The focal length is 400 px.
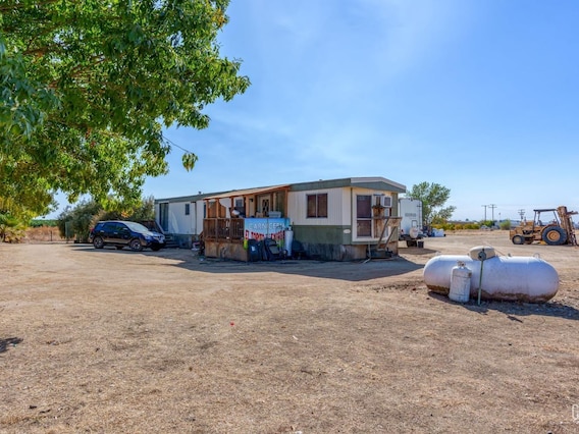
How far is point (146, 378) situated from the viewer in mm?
3522

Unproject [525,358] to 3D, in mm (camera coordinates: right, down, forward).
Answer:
(2427, 1453, 4158)

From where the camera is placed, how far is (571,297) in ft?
24.1

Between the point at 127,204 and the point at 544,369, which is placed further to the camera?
the point at 127,204

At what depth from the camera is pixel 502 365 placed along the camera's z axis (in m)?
3.94

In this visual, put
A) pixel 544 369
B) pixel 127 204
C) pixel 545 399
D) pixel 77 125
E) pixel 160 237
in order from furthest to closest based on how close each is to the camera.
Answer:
pixel 160 237, pixel 127 204, pixel 77 125, pixel 544 369, pixel 545 399

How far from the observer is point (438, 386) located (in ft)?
11.2

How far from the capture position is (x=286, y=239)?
1606 centimetres

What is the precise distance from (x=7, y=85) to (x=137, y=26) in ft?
5.41

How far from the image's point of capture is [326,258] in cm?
1519

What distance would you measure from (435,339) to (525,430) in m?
2.08

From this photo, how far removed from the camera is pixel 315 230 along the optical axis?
15.6 metres

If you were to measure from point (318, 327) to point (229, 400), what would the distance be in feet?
7.57

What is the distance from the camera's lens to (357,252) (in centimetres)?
1492

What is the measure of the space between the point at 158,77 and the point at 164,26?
587 millimetres

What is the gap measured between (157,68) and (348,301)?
469 centimetres

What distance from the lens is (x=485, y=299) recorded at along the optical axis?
276 inches

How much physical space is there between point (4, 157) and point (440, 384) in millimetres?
7627

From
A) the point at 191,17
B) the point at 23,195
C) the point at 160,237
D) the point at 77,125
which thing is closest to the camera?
the point at 191,17

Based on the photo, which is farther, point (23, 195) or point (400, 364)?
point (23, 195)

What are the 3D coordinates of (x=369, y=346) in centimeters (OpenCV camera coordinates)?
(89, 145, 447)

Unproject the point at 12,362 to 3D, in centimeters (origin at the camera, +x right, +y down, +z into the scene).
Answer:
(-268, 141, 387)

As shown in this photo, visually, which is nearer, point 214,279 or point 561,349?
point 561,349
